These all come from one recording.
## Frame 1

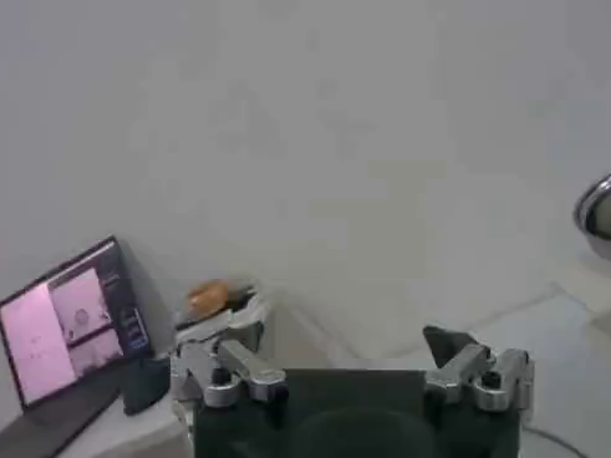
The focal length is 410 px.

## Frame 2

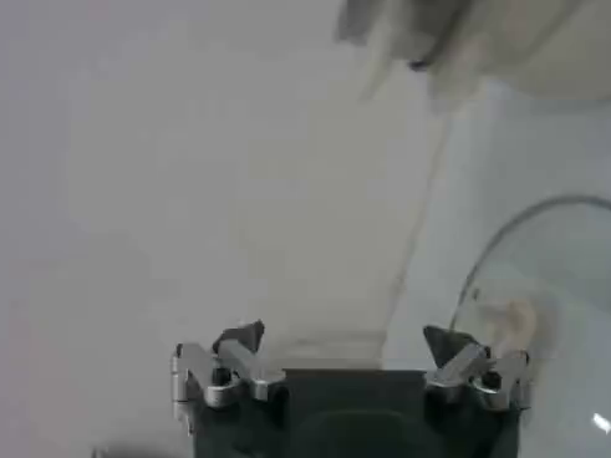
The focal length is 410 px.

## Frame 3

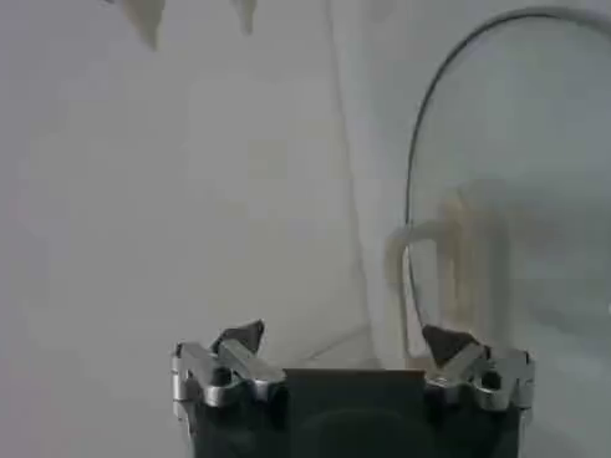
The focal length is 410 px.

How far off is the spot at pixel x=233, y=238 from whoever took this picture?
~0.605 metres
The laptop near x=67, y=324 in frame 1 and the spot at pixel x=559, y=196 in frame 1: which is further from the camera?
the laptop near x=67, y=324 in frame 1
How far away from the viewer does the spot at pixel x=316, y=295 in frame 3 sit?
~0.625 metres
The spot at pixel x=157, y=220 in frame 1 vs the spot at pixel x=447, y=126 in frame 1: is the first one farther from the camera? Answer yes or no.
yes
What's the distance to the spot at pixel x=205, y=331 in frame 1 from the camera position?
~0.715 metres
